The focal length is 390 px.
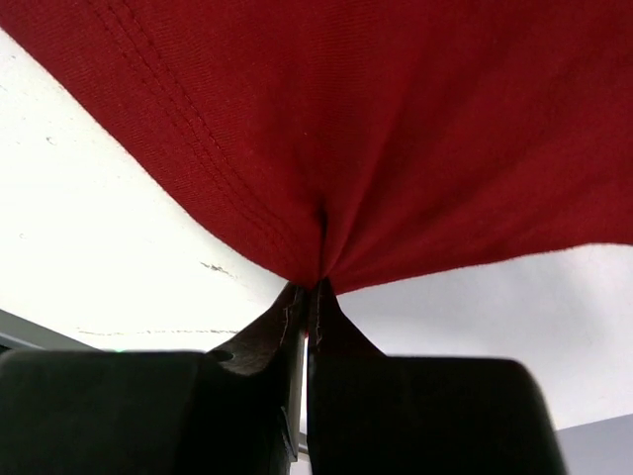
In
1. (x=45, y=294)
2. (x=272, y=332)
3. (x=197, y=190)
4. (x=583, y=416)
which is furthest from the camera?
(x=583, y=416)

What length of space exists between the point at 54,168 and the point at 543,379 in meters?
0.250

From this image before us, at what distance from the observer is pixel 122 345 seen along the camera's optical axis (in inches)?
7.20

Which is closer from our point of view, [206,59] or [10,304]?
[206,59]

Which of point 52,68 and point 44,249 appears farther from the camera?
point 44,249

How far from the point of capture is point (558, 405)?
245 mm

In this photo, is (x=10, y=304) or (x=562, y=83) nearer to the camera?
(x=562, y=83)

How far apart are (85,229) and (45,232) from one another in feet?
0.046

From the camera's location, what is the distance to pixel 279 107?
105 millimetres

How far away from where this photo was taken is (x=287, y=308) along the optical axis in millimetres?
106

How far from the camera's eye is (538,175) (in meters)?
0.117

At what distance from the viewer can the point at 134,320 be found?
16.8 centimetres

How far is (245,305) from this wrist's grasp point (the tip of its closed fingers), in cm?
3.2

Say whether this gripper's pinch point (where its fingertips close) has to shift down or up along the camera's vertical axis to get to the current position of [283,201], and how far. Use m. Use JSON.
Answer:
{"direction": "up", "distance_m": 0.029}

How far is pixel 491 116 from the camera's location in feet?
0.350

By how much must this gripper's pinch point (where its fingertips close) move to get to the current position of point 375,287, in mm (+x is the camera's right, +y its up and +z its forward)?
(25, -2, 5)

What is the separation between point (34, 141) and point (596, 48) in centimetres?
14.8

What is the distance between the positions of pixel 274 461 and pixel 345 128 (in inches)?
3.23

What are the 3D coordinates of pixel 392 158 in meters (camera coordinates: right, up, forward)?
(0.020, 0.023, 0.115)

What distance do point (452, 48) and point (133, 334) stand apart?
171 millimetres

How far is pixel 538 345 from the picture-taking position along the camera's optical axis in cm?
19.0

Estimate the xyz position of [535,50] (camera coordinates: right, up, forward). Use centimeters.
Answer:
(5.2, 4.6, 9.5)

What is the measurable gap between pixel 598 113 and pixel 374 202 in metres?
0.066

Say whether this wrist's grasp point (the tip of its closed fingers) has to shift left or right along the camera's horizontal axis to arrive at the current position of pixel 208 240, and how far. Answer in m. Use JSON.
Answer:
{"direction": "left", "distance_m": 0.035}

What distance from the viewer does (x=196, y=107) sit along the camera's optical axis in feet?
0.336

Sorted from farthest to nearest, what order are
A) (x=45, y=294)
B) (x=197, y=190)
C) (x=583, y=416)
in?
(x=583, y=416) > (x=45, y=294) > (x=197, y=190)

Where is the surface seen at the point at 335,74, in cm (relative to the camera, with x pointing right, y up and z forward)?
(0.3, 4.1, 9.9)
